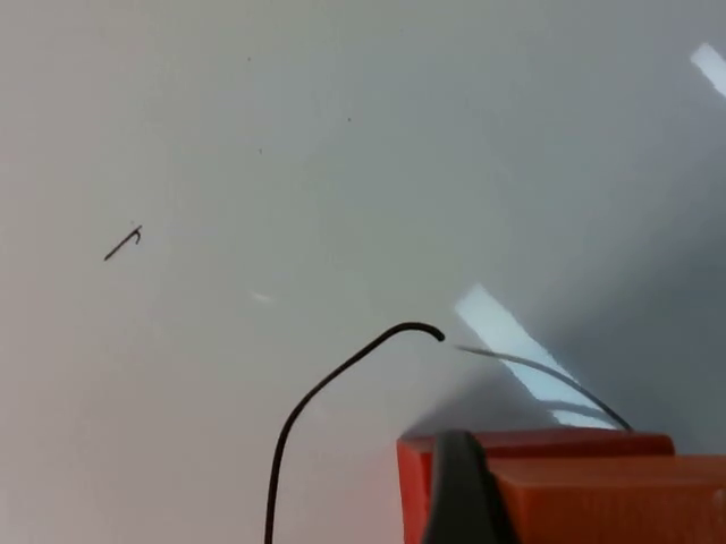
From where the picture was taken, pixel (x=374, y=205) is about 19.7 cm away.
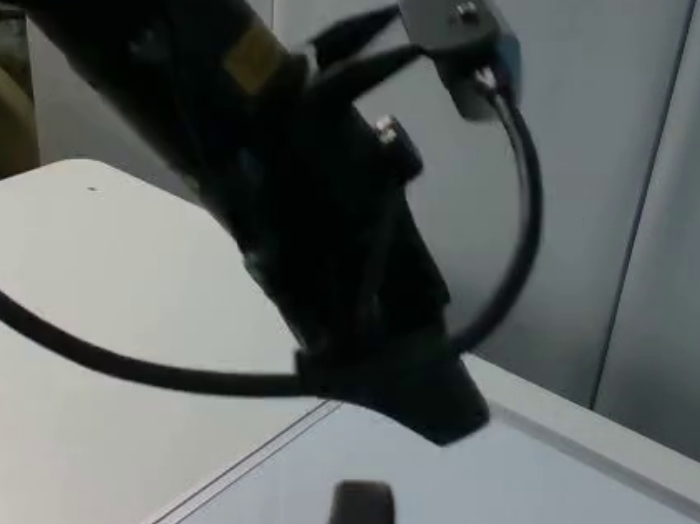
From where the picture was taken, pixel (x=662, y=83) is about 73.2 cm away.
